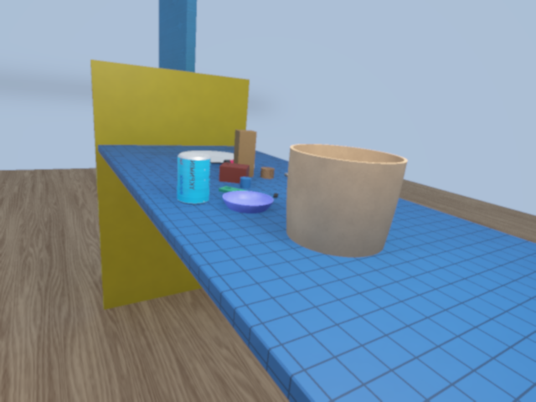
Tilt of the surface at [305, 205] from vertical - 4 deg
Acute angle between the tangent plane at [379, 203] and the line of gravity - 3 deg
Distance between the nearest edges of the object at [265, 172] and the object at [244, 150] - 25 mm
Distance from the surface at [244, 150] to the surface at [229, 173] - 109 mm
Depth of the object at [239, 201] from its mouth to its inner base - 17 mm
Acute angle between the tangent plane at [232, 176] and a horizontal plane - 90 deg
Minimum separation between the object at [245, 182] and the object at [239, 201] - 114 mm
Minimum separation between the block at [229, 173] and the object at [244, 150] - 11 mm
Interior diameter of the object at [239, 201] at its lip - 115 mm
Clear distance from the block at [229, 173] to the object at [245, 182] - 19 mm
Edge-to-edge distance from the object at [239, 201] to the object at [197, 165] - 35 mm
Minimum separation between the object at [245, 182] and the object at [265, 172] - 129 mm
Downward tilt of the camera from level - 16 deg
